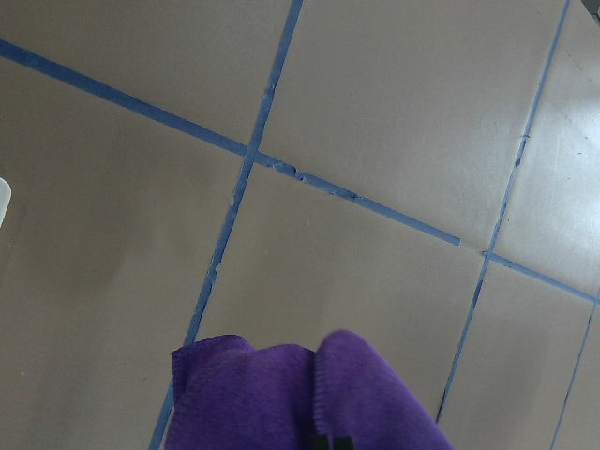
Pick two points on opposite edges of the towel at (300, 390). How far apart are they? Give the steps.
Actual size ≈ 11.1 cm
Edges: (174, 390), (409, 390)
Size in the image = 409 - 174 = 235 px
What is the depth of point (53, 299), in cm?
31.1
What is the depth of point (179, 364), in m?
0.218
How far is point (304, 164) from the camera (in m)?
0.413
